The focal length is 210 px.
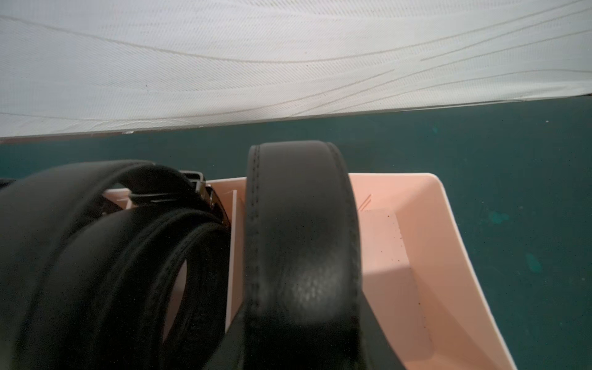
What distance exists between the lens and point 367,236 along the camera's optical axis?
0.613 feet

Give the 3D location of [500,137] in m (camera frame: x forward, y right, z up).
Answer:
(0.245, 0.246, 0.048)

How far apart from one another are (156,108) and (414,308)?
1.051 ft

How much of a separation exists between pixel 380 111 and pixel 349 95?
0.155ft

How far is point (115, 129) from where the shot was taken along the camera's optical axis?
0.255 meters

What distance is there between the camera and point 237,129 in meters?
0.249

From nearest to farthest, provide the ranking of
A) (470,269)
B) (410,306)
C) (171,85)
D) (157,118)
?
(470,269), (410,306), (171,85), (157,118)

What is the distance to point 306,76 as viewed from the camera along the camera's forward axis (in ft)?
0.751

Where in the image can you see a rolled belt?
[301, 256]

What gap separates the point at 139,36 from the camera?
0.596 feet

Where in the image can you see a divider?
[233, 249]

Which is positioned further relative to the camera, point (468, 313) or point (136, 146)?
point (136, 146)

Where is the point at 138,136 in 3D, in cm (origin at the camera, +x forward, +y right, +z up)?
(24.4, -18.3, 4.9)

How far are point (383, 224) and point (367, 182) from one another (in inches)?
2.32

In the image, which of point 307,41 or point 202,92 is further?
point 202,92

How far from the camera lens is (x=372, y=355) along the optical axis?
0.062 m

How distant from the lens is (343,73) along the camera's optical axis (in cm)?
22.9

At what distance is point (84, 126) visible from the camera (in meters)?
0.249

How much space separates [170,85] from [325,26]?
0.169 metres
